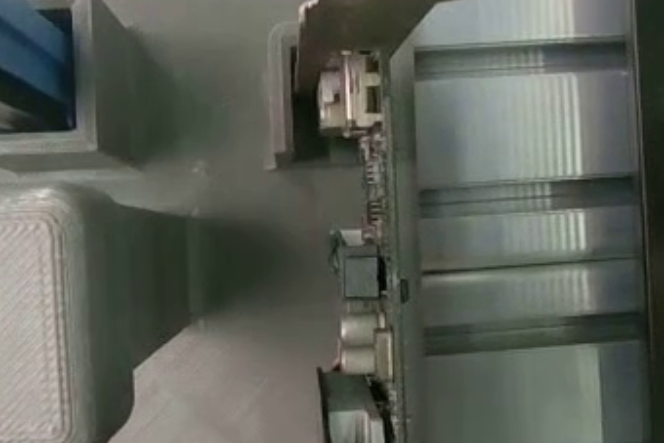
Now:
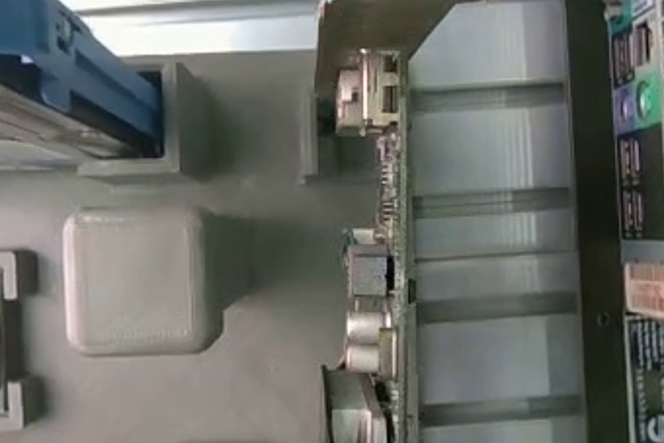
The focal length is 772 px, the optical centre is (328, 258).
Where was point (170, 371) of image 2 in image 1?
hidden
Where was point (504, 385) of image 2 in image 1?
[542, 432]
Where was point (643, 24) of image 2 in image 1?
out of view
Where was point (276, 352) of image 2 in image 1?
[241, 396]
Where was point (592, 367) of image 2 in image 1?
[662, 414]
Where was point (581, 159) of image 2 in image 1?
[649, 137]
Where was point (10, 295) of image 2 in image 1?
out of view
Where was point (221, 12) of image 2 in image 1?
out of view
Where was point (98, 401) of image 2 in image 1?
out of view
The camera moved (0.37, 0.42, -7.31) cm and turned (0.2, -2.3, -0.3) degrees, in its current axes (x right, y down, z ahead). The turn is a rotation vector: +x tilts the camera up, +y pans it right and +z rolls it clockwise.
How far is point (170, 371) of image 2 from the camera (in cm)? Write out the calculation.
In image 1: hidden, so can't triangulate
Estimated depth ~ 29.0 cm
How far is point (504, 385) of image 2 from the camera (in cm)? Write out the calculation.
In image 1: (542, 432)
Lens distortion: small
With the camera's turn undone = (542, 432) rotated by (-0.2, 2.3, 0.3) degrees = (575, 438)
Parallax in x = 575 - 504 = 71 px
Pixels from centre = 575 - 328 = 247 px
Depth = (focal length * move right - pixels from centre * move ahead) / parallax = (772 * 0.37 - 247 * (-7.31)) / 71 = (285.64 - (-1805.57)) / 71 = 2091.21 / 71 = 29.5 cm
